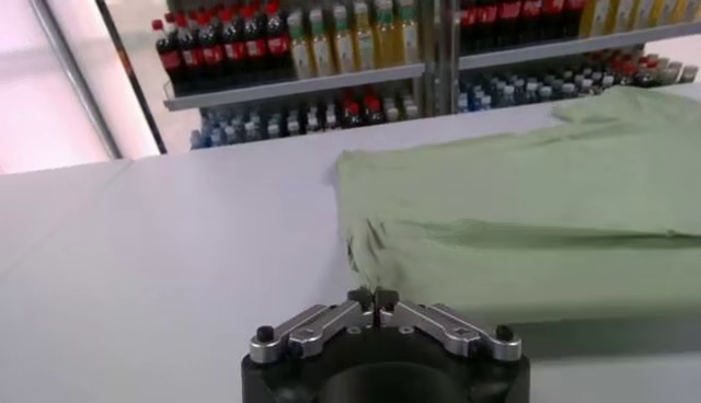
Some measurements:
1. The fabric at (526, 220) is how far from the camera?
About 33.3 cm.
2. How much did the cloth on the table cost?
Can't tell from the photo.
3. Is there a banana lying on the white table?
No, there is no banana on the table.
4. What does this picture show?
A robot gripper holds the edge of a pale green cloth on a white table, with shelves of bottled drinks in the background.
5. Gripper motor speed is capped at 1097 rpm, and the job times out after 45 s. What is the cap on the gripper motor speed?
1097 rpm
